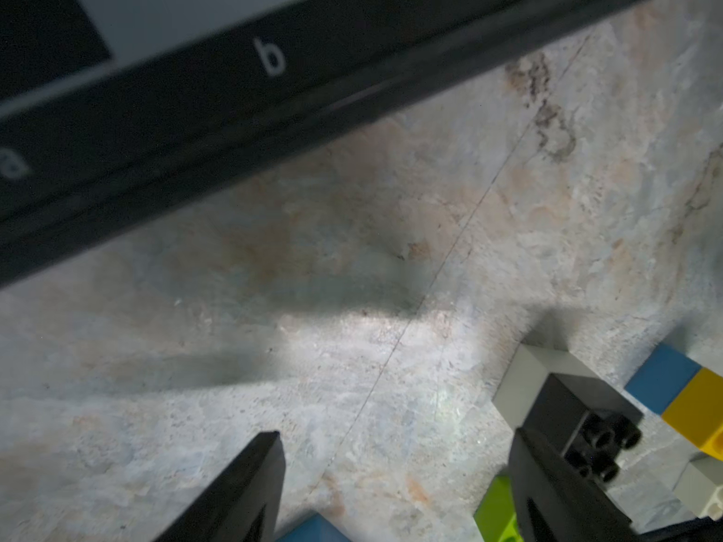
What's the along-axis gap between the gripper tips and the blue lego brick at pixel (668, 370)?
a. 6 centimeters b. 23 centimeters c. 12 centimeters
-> a
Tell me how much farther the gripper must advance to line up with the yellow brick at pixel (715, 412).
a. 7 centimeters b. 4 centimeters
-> b
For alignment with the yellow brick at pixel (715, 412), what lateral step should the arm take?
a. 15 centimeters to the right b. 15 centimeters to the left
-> a
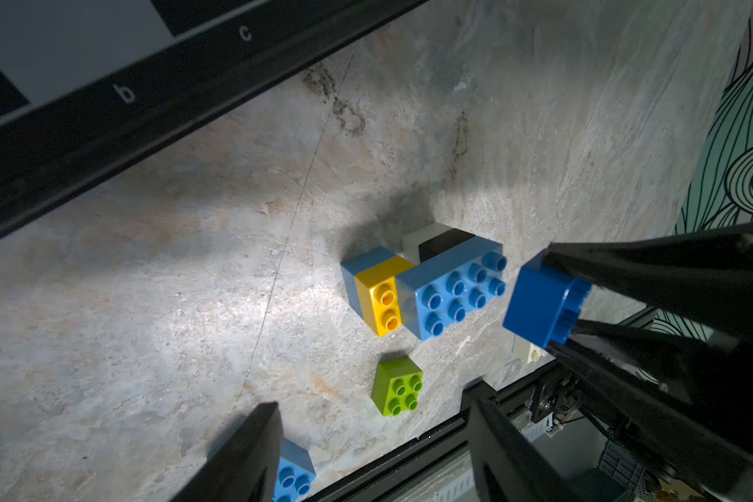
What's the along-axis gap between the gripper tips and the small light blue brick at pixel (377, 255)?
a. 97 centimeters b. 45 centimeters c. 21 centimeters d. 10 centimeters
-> d
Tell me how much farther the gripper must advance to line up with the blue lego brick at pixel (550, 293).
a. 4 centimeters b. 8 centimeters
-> a
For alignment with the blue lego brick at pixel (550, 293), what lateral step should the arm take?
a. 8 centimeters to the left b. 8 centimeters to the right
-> b
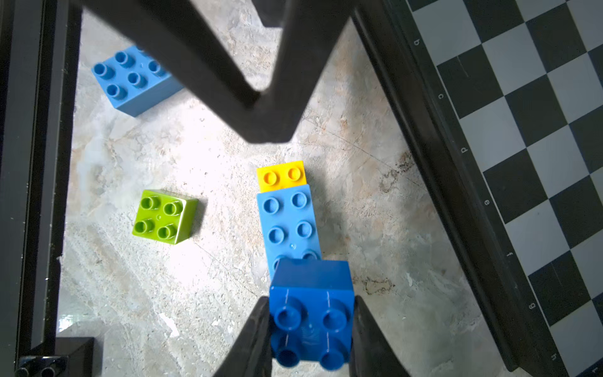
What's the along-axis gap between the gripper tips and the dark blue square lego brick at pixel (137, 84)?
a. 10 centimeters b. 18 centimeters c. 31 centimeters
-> a
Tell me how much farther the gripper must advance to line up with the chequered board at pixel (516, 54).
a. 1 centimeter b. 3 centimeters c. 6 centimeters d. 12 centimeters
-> d
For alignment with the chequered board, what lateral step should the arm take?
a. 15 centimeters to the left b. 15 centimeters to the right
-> b
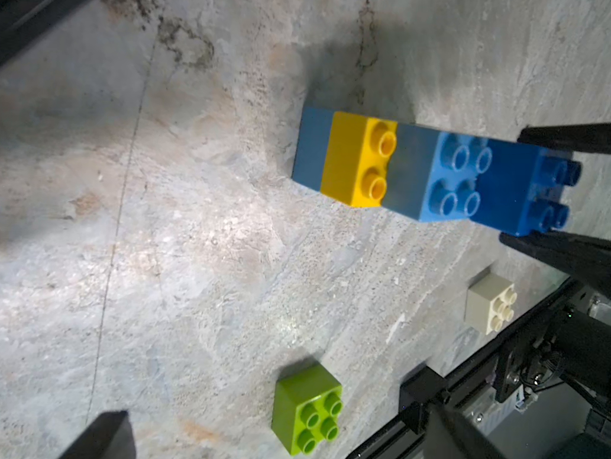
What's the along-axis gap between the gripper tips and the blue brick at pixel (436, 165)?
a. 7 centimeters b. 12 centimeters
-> a
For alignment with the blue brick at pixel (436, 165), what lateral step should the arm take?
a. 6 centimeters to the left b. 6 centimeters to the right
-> b
